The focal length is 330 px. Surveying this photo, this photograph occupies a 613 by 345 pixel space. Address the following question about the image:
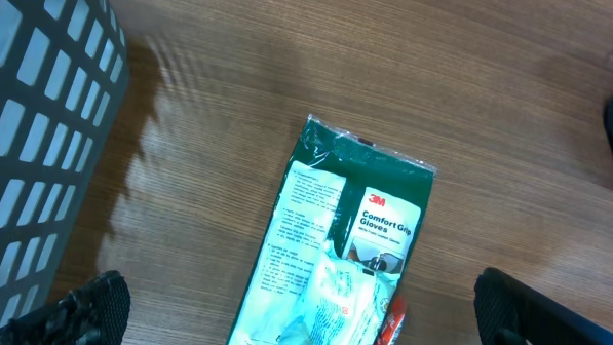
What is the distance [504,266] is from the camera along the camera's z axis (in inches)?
13.10

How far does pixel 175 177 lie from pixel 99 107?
0.08 meters

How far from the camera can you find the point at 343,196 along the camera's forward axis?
0.30 meters

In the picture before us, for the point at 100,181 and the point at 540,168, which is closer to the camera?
the point at 100,181

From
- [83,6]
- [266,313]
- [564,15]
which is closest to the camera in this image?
[83,6]

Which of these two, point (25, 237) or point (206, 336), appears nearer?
point (25, 237)

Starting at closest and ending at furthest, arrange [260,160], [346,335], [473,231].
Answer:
[346,335], [260,160], [473,231]

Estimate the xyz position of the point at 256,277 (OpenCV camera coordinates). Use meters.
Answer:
(-0.043, 0.089, 0.282)

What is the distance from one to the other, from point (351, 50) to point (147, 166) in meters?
0.23

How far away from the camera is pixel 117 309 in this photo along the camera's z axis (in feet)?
0.29

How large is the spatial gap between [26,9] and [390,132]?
0.28 meters

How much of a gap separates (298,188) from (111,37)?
18.2 cm

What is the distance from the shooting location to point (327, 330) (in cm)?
26.0

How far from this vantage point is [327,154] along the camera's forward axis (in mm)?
306

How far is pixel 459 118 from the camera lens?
34.5 centimetres

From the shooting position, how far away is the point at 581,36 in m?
0.38

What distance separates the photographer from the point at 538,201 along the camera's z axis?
0.35m

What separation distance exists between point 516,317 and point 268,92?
27.9 cm

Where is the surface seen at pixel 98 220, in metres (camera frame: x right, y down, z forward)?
(-0.180, 0.041, 0.284)

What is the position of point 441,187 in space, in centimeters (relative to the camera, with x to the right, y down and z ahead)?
(13.4, 1.5, 33.3)

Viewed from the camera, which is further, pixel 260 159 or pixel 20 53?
pixel 260 159

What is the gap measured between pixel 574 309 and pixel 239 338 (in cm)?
33.4

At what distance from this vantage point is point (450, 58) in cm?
35.2
